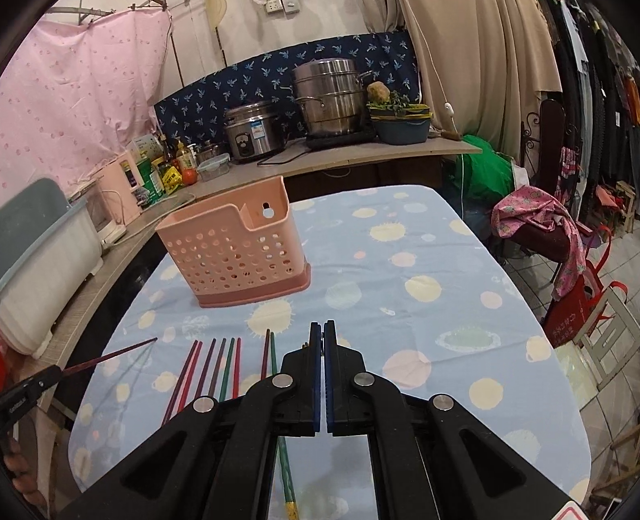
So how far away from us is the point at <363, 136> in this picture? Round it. 35 inches.
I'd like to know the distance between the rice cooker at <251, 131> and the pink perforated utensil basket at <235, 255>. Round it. 33 inches.
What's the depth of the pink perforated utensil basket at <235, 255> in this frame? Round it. 12 inches.
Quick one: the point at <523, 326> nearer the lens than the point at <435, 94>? Yep.
